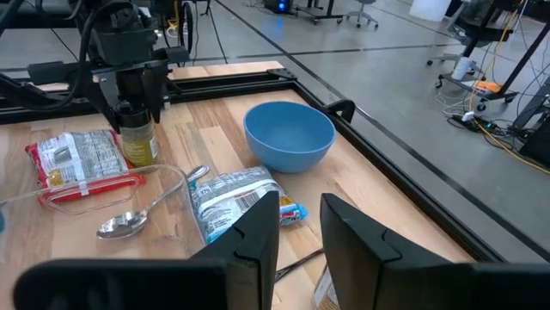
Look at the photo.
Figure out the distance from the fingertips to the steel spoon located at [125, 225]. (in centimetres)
approx. 31 cm
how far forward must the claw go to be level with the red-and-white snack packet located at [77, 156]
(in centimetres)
approx. 27 cm
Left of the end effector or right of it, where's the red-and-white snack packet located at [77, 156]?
left
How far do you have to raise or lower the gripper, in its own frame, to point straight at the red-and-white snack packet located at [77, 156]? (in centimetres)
8 cm down
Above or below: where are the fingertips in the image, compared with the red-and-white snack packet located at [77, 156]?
below
